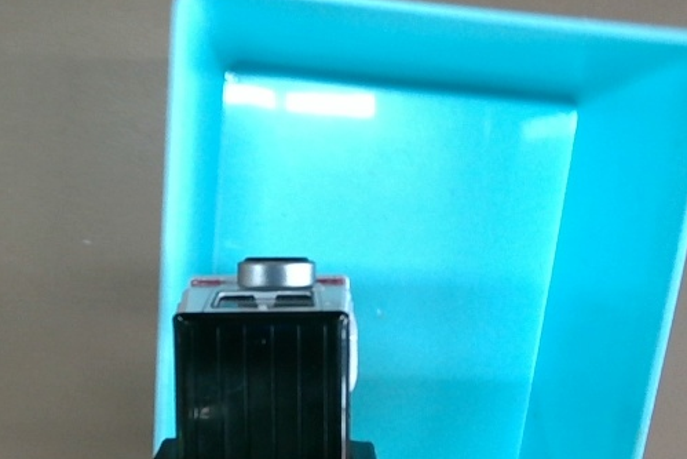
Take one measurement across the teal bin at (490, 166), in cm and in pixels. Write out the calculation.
True span ~ 24.3 cm
Edges: (164, 210), (671, 318)
Apparent span = sqrt((671 - 164)**2 + (318 - 210)**2) = 518 px
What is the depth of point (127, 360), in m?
0.345
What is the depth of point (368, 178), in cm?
33.4
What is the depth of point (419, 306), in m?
0.348
